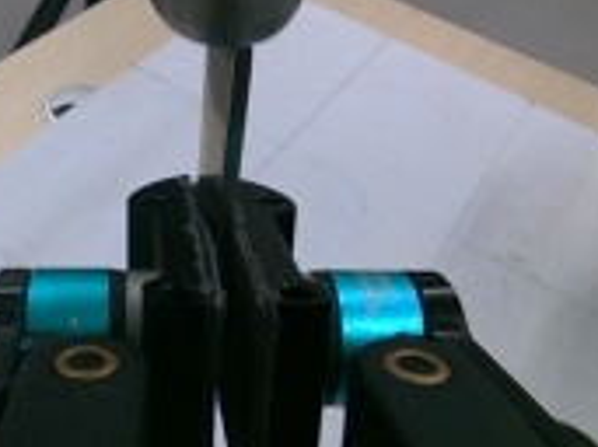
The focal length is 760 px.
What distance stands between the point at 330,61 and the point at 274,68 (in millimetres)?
51

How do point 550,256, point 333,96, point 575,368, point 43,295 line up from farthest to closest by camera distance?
1. point 333,96
2. point 550,256
3. point 575,368
4. point 43,295

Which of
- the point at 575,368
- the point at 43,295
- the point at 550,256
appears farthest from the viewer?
the point at 550,256

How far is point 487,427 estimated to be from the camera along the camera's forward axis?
0.07 m

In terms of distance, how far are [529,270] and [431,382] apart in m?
0.46

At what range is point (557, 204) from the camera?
0.57 metres

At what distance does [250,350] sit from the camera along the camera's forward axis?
8.6 cm

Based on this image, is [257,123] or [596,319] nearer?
[596,319]

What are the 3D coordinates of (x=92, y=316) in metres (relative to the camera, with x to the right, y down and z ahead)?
(-0.023, 0.010, 0.082)

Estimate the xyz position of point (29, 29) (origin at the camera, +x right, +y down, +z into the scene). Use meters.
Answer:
(-0.537, -0.391, 1.441)

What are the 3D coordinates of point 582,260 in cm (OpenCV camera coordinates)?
(17.5, 2.3, 53.7)

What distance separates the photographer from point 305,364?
8.3 cm

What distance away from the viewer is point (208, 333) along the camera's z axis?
0.268ft

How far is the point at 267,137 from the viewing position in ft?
1.77

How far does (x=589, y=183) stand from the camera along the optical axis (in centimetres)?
59.9

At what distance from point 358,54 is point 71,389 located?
607mm

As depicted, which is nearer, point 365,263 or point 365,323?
point 365,323

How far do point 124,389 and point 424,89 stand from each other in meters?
0.59

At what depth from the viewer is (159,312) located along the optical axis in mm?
81

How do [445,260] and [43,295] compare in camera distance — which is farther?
[445,260]

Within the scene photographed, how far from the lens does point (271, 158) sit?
0.52m

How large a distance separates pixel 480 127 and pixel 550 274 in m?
0.14

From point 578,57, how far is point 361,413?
2.24m
